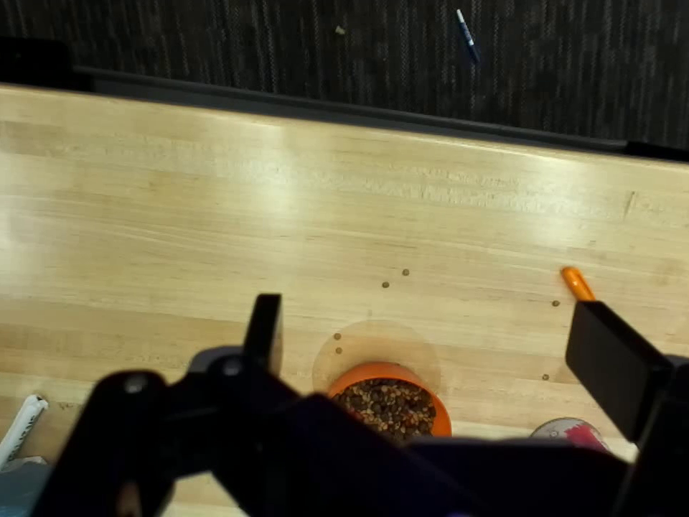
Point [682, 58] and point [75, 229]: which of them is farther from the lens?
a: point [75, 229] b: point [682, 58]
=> b
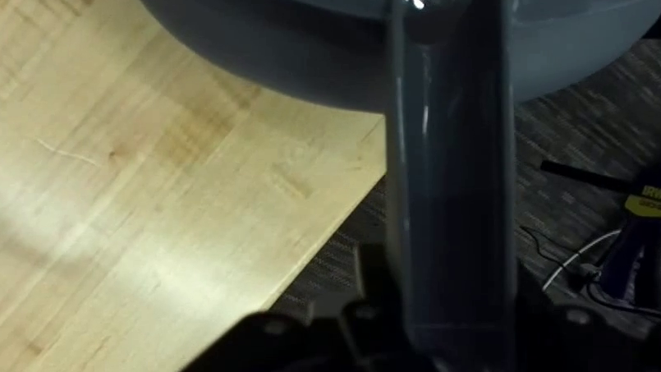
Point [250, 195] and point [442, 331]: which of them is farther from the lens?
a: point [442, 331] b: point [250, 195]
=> b
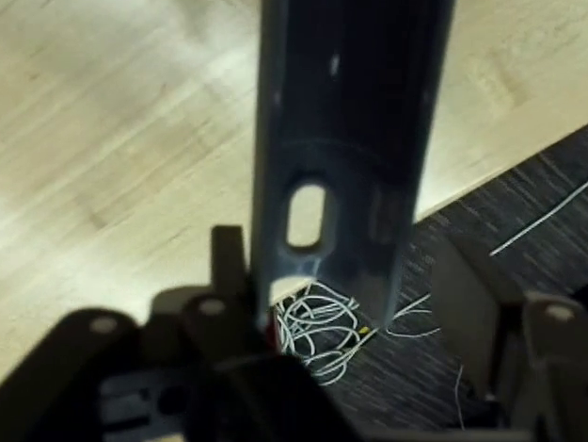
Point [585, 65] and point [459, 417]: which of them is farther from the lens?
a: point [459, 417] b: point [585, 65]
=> a
